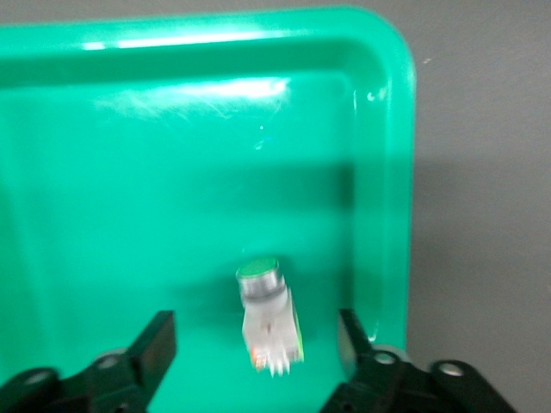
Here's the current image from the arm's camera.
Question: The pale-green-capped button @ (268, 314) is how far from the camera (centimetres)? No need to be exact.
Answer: 19 centimetres

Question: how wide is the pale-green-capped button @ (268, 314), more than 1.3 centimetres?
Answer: yep

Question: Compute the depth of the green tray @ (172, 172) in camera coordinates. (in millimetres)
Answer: 201 millimetres

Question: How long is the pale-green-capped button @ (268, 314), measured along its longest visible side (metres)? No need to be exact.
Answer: 0.07 metres

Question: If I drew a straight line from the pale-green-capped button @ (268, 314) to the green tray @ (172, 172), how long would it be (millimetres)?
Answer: 101 millimetres

